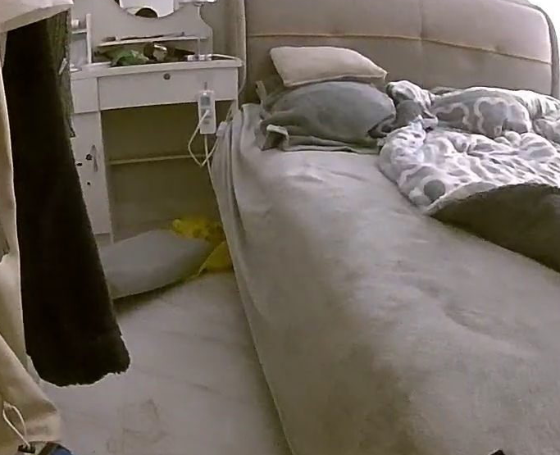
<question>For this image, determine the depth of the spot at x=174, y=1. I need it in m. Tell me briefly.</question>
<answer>1.80 meters or so.</answer>
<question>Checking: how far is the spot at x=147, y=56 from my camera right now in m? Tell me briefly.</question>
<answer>Approximately 1.71 meters.</answer>
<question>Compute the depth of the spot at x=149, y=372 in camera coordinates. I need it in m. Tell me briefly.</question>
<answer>Depth: 1.11 meters.</answer>
